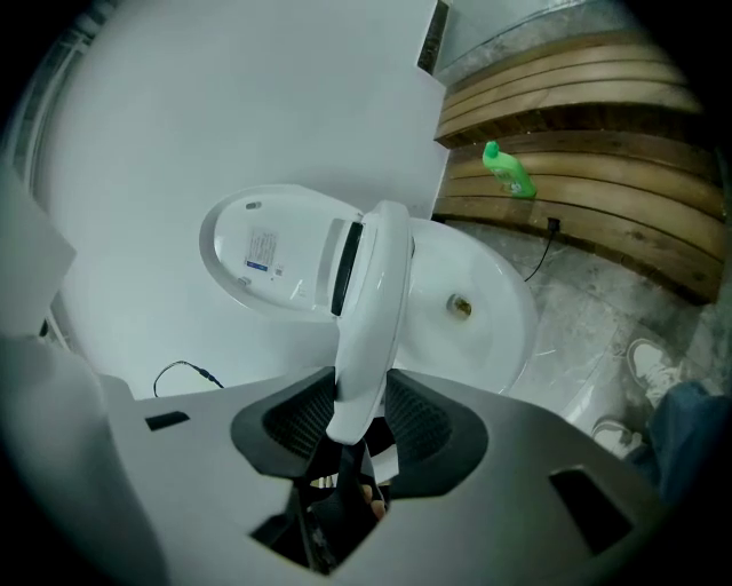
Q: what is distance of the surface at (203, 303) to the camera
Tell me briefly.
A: Depth: 53 cm.
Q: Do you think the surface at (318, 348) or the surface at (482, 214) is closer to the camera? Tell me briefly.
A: The surface at (482, 214), I think.
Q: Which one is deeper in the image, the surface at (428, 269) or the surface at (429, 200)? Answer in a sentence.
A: That would be the surface at (429, 200).
